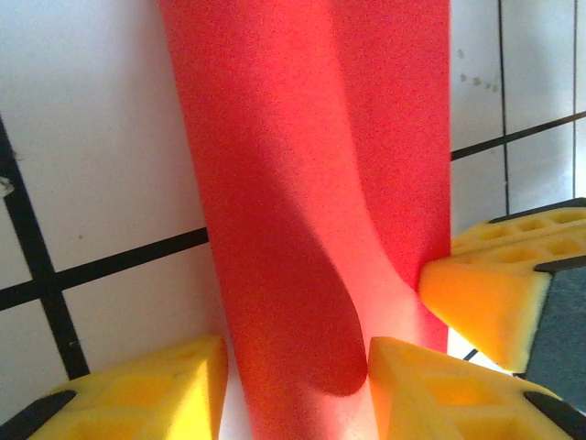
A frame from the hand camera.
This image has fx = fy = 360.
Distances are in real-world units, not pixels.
Between the spot at x=480, y=228 and the spot at x=439, y=241, the distance is 3.0 centimetres.
The distance between the lens and the spot at x=308, y=281 is 8.6 centimetres.
The distance from the camera to the spot at x=480, y=228 is 14.4 centimetres.
The z-distance from the camera to the spot at x=175, y=114 is 8.5 centimetres.
Depth-wise, the spot at x=439, y=241 exceeds the spot at x=145, y=390 by 5.5 centimetres.
In this image, the depth of the spot at x=220, y=245 is roughly 8.3 centimetres.
From the look of it, the spot at x=121, y=226 is 8.0 centimetres from the camera.
